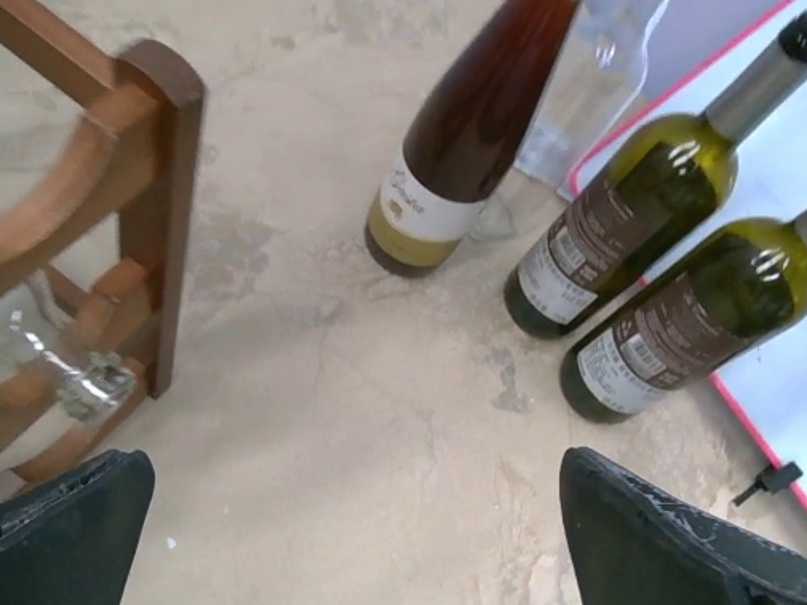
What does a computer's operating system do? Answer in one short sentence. It manages the computer's hardware and lets other programs run on it.
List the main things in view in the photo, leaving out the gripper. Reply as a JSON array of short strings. ["reddish-brown bottle", "dark green bottle", "dark green bottle", "clear bottle", "wooden rack", "clear glass object", "white board with pink edge"]
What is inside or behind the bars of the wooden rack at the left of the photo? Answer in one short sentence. A clear glass object is in the wooden rack.
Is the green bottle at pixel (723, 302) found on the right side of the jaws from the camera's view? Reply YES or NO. YES
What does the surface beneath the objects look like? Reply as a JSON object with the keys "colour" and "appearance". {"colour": "beige", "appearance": "mottled, with worn-looking patches"}
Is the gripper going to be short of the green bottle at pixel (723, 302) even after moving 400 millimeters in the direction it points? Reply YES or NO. NO
